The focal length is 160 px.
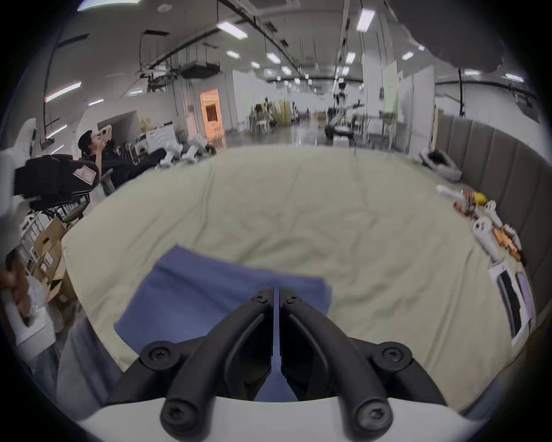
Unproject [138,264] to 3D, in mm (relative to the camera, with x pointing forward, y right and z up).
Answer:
(239, -271, -83)

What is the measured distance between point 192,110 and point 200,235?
8.055m

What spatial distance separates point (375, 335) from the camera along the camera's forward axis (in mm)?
134

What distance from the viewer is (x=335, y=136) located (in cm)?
303.6

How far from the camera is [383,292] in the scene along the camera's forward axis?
0.177 metres

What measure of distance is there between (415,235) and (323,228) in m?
0.198

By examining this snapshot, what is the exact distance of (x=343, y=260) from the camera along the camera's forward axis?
0.230 metres

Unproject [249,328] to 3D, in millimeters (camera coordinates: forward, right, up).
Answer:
(65, -12, -50)

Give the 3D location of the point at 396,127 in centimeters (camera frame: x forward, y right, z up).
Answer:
(280.1, 290.9, 224.9)

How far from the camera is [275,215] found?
1.099ft

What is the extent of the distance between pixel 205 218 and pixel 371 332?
366 mm

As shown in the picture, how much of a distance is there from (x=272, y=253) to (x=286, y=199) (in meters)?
0.170

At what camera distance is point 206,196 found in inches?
17.13

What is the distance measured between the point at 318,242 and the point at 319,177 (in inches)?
11.47

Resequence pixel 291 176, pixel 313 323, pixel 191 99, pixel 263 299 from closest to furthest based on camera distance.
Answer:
1. pixel 313 323
2. pixel 263 299
3. pixel 291 176
4. pixel 191 99

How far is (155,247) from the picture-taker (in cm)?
27.6

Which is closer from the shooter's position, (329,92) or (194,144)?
(194,144)

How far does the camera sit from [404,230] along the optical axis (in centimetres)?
26.6

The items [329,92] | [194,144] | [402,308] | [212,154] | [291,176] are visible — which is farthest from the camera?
[329,92]

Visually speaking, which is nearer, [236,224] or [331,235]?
[331,235]

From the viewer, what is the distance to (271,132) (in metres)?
5.141

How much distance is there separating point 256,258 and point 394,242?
245mm

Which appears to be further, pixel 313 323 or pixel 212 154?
pixel 212 154
